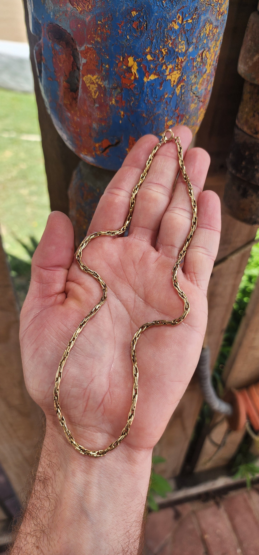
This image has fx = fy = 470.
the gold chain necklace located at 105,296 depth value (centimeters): 27.2
